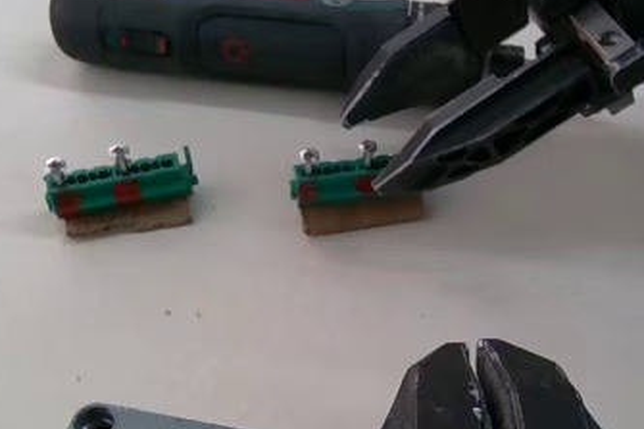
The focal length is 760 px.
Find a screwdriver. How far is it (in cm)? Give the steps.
Location: (129, 24)
Edge pixels: (51, 18), (379, 45)
Apparent size = sqrt((379 - 51)**2 + (45 - 18)**2) = 329 px
Real size ~ 12.5 cm
Distance from the camera = focal length * real size / apparent size = 760 * 12.5 / 329 = 28.9 cm
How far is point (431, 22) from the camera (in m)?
0.269
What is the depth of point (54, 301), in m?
0.239
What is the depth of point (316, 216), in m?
0.265
